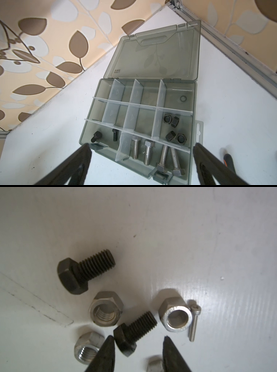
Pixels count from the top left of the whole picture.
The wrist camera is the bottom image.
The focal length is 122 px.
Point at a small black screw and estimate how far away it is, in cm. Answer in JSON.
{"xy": [135, 332], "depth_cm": 9.6}
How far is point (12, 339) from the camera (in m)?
0.12
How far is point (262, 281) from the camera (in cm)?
9.9
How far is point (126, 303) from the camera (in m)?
0.10
